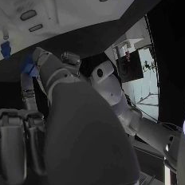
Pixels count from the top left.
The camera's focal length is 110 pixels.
If I'm looking through this camera, how far away is the point at [2, 18]? [inches] Reply in plain English.
Answer:
Looks like 3.9in.
How far off is the point at [127, 15] from the point at [2, 18]? [inches] Reply in plain English.
Answer:
I'd say 11.5in.
what is distance of the point at [127, 15] to the camera
[inches] Reply in plain English.
Answer:
That's 10.8in.
Distance of the point at [10, 25] from the lens? [inches] Reply in plain English.
Answer:
I'd estimate 4.9in.
What's the distance between the point at [10, 25] and the point at [82, 17]? [inches] Reply in plain English.
Answer:
It comes to 5.4in.
Which of the point at [82, 17] or the point at [121, 71] is the shorter distance from the camera? Reply in plain English.
Answer:
The point at [82, 17] is closer.
Given 2in, is the point at [33, 7] nearer the camera than that? Yes or no?
Answer:
no
